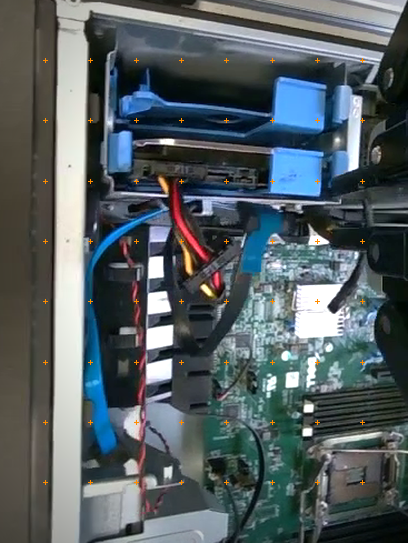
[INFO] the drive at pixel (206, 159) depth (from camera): 198 millimetres
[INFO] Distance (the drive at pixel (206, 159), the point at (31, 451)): 141 millimetres
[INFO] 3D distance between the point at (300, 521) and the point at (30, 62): 413 millimetres
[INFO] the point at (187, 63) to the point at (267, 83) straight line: 46 millimetres
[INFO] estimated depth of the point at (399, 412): 412 millimetres
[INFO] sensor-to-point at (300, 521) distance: 399 millimetres
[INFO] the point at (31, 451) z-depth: 176 millimetres
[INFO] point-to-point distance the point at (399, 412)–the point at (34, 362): 361 millimetres
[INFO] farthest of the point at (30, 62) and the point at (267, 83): The point at (267, 83)
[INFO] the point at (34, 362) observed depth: 172 millimetres
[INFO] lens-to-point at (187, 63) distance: 223 millimetres
